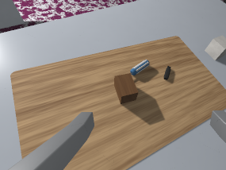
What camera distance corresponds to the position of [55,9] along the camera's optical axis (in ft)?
6.248

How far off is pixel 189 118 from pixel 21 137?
354 mm

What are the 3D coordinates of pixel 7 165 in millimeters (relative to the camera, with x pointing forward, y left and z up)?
(281, 171, -136)

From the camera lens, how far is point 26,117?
0.326m

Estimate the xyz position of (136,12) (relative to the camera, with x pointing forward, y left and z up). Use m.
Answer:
(0.560, -0.098, 0.292)

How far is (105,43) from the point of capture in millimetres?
455

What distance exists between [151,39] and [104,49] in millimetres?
167

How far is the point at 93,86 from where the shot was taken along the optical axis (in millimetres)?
366

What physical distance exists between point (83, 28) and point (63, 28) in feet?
0.188

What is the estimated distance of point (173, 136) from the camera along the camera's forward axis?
0.295m

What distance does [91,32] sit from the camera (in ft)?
1.568

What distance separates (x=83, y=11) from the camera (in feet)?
6.288

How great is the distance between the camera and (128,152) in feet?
0.925
